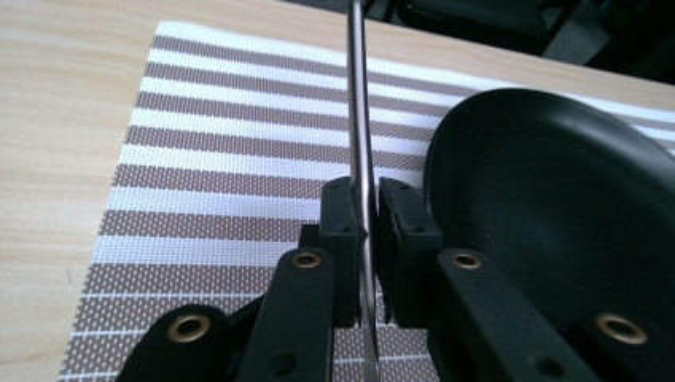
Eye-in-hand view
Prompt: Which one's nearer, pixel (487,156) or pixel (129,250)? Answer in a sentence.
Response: Pixel (129,250) is closest.

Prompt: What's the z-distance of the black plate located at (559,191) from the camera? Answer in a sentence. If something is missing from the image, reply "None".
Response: It's 202 mm away.

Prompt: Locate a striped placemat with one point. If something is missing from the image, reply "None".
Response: (231,152)

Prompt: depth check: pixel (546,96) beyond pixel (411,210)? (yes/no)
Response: Yes

